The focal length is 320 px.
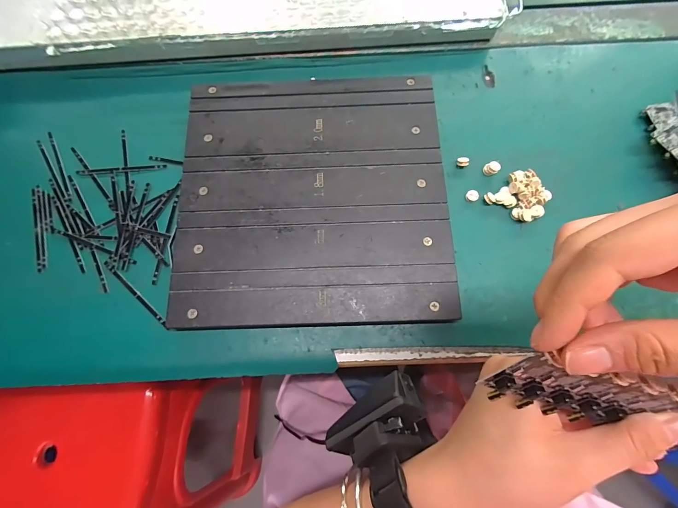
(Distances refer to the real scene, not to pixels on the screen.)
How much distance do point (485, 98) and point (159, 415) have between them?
23.82 inches

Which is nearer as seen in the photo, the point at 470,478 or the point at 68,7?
the point at 470,478

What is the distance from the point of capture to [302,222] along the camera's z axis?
0.27 meters

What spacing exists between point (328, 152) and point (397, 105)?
0.263 feet

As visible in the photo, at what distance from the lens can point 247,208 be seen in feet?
0.90

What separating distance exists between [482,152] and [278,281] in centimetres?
22.3

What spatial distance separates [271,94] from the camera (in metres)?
0.30

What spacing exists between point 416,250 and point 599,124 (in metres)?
0.22

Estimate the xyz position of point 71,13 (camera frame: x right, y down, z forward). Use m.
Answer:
(-0.260, -0.234, 0.312)

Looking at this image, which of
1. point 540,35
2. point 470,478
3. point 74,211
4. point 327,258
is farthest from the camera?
point 540,35

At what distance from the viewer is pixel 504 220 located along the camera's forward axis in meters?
0.28

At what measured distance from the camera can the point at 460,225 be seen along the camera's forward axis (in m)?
0.28

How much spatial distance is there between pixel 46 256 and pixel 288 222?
0.705 feet

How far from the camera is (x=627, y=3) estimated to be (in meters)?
0.34

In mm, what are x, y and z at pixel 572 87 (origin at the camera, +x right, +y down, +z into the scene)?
(229, -164, 315)

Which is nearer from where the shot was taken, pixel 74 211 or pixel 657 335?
pixel 657 335

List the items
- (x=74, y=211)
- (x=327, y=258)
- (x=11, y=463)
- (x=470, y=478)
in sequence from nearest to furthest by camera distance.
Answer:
(x=470, y=478), (x=327, y=258), (x=74, y=211), (x=11, y=463)

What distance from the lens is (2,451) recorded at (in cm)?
44.1

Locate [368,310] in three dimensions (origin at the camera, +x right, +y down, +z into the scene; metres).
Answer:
(0.023, 0.044, 0.249)

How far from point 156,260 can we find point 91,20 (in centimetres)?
24.8

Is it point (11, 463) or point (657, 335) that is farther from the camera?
point (11, 463)

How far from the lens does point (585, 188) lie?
0.29 m

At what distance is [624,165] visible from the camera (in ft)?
0.96
